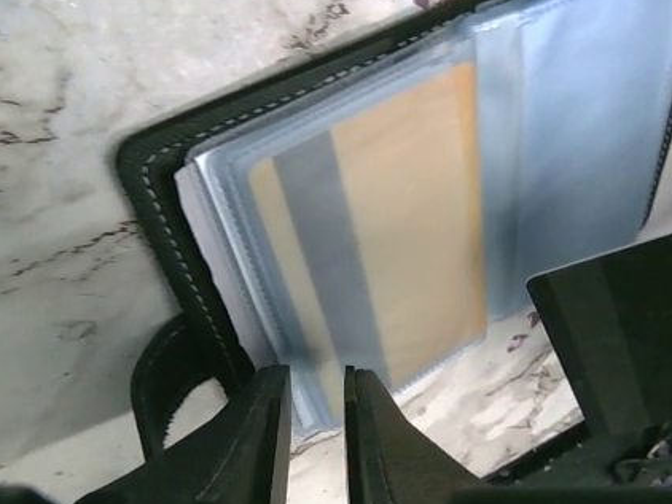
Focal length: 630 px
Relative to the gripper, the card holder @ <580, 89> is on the right.
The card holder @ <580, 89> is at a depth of 6.0 in.
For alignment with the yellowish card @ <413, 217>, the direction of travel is right.
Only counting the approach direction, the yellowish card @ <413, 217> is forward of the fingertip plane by 1.1 in.
